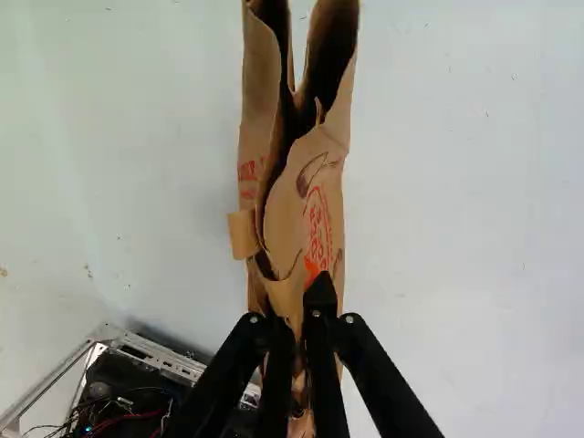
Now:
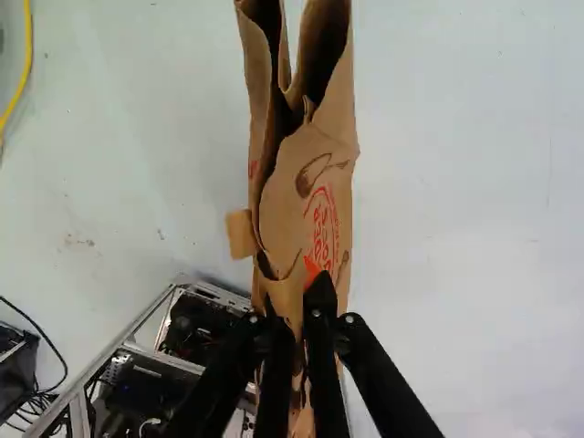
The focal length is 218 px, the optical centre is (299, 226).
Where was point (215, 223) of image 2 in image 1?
[158, 264]
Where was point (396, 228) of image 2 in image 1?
[367, 285]
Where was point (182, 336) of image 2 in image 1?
[97, 406]
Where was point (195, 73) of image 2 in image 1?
[147, 92]
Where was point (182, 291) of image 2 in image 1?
[103, 348]
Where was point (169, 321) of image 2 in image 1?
[85, 384]
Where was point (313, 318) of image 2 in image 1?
on the gripper
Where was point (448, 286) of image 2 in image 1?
[419, 350]
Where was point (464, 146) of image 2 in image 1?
[443, 206]
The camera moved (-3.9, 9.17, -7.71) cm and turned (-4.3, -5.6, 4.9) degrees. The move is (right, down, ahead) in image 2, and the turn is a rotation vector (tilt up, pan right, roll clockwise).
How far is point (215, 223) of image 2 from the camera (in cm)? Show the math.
Match in image 1: (158, 264)
Lens distortion: small
With the camera's turn undone = (158, 264) rotated by (4.3, 5.6, -4.9) degrees = (191, 256)
Parallax in y = 256 - 223 = 33 px
Pixels from centre = 256 - 226 = 30 px
Depth = (focal length × move down - pixels from centre × move ahead) / parallax = (218 × 9.17 - 30 × (-7.71)) / 33 = (1999.06 - (-231.3)) / 33 = 2230.36 / 33 = 67.6 cm
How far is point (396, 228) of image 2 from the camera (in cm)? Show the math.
Match in image 1: (367, 285)
Lens distortion: small
With the camera's turn undone = (367, 285) rotated by (4.3, 5.6, -4.9) degrees = (394, 263)
Parallax in y = 263 - 228 = 35 px
Pixels from centre = 263 - 226 = 37 px
Depth = (focal length × move down - pixels from centre × move ahead) / parallax = (218 × 9.17 - 37 × (-7.71)) / 35 = (1999.06 - (-285.27)) / 35 = 2284.33 / 35 = 65.3 cm
